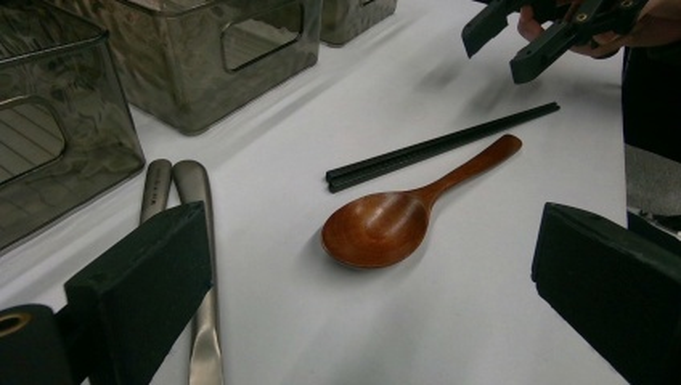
**Question:** what is distance of the point at (x=339, y=109) to the camera
[centimetres]
**Answer:** Roughly 26.9 cm from the viewpoint.

**Question:** From the camera's viewpoint, is the point at (x=100, y=233) closer in than the point at (x=402, y=105)? Reply YES or NO.
**Answer:** YES

**Question:** Which one is closer up, the point at (x=583, y=93) or the point at (x=225, y=337)?
**Answer:** Should be the point at (x=225, y=337).

**Question:** Estimate, in the real 3D scene, the distance from the point at (x=100, y=233) to the point at (x=225, y=337). [centimetres]
**Answer:** Around 8.5 cm.

**Question:** How far off is the point at (x=4, y=228) from whoever took this picture, in centimetres?
**Answer:** Its depth is about 15.1 cm.

**Question:** From where this photo was taken, how far away is the point at (x=323, y=286), in centimetres?
**Answer:** Its depth is about 16.5 cm.

